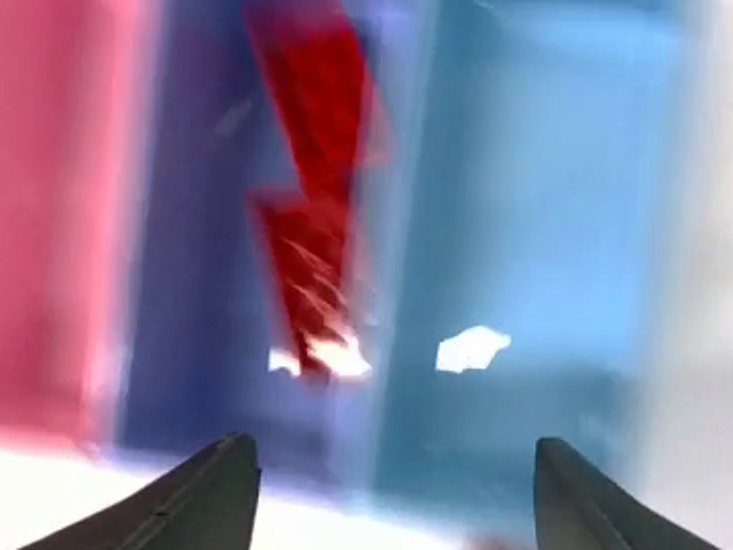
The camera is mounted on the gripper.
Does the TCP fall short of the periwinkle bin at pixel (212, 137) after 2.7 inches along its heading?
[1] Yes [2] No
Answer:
[1] Yes
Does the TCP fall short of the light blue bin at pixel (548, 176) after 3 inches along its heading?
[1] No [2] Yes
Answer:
[2] Yes
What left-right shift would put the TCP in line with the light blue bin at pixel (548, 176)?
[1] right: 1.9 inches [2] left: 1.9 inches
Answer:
[1] right: 1.9 inches
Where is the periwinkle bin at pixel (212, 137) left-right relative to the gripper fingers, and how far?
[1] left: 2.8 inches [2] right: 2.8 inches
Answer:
[1] left: 2.8 inches
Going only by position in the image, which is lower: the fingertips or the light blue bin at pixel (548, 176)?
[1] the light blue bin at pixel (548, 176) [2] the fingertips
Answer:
[2] the fingertips
